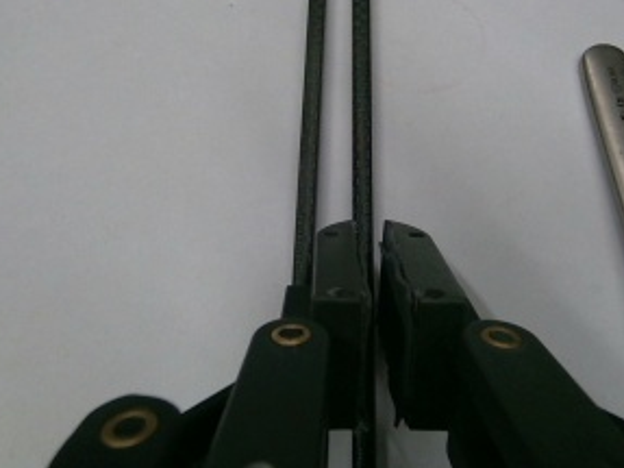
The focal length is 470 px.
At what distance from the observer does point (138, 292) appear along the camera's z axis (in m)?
0.116

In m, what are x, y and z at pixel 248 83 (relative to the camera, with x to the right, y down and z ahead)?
(-0.018, -0.044, 0.137)

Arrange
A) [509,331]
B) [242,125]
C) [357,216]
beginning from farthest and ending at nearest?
[242,125], [357,216], [509,331]

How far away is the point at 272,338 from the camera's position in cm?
6.7

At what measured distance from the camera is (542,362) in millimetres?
61

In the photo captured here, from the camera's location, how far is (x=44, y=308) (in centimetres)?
11.7

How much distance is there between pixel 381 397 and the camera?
0.279 ft

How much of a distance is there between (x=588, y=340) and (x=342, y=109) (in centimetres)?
8.3

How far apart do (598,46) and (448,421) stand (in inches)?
4.62

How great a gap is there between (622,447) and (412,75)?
0.110 m

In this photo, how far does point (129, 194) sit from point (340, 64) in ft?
0.229

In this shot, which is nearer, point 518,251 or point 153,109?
point 518,251

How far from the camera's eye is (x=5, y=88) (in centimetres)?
14.4

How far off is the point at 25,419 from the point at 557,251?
0.423ft

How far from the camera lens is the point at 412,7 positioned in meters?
0.143

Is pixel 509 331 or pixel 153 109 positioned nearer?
pixel 509 331

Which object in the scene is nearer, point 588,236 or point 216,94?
point 588,236

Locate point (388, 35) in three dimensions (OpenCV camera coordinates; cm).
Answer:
(2.3, -5.9, 14.0)

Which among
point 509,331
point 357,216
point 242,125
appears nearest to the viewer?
point 509,331

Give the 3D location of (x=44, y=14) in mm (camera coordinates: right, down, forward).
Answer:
(-87, -72, 154)

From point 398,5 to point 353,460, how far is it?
0.127 meters

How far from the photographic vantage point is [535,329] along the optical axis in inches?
4.15

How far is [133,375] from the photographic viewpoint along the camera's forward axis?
0.358 feet
